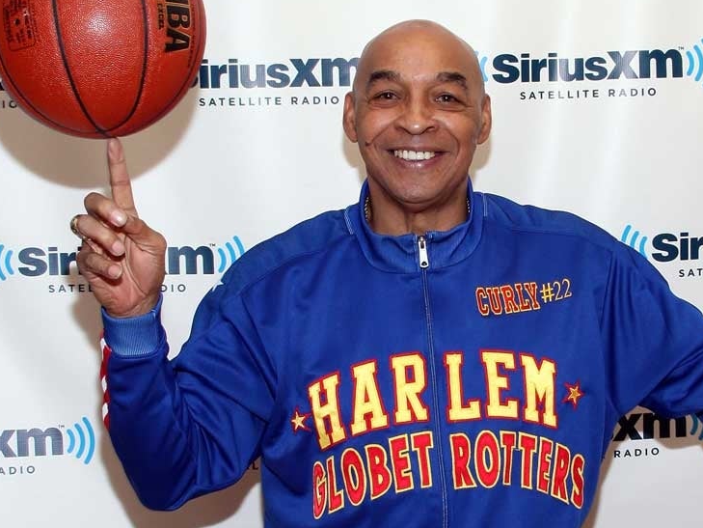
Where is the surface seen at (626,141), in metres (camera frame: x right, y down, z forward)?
(0.60, -0.27, 2.05)

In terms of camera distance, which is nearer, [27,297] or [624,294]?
[624,294]

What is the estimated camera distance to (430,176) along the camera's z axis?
1.59 meters

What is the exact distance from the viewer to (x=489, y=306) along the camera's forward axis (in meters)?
1.61

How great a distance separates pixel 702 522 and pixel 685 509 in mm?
50

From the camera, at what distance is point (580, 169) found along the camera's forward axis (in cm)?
207

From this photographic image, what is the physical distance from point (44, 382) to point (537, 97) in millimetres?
1231

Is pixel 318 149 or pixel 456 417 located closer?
pixel 456 417

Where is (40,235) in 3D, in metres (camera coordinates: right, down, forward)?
(-0.66, -0.06, 2.13)

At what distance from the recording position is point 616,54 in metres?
2.04

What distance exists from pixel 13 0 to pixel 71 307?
0.83 m

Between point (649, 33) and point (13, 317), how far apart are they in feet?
4.93

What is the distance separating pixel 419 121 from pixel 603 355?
0.51 m

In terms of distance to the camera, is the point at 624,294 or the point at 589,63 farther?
the point at 589,63

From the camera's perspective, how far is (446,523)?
5.09ft

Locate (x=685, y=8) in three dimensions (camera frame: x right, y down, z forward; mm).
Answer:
(723, -555, 2006)

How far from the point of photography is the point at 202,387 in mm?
1598

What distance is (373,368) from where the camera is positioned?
1.59m

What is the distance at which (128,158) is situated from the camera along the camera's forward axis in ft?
6.94

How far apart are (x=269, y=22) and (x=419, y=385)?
0.92m

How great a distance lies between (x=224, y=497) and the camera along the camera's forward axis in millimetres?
2185
